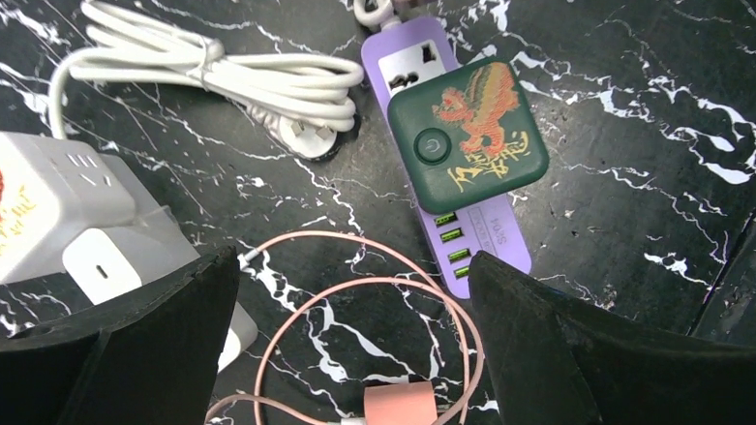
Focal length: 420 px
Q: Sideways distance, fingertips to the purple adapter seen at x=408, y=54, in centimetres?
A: From here, 3.0 centimetres to the right.
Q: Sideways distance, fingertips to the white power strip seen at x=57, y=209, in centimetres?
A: From here, 13.6 centimetres to the left.
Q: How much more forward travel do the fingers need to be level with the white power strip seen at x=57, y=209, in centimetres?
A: That'd be 3.9 centimetres.
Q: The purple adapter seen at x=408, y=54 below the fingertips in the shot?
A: No.
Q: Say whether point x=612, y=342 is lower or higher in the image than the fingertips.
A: Point x=612, y=342 is lower in the image.
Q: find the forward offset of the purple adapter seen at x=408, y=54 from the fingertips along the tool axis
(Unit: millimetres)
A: 135 millimetres from the fingertips.
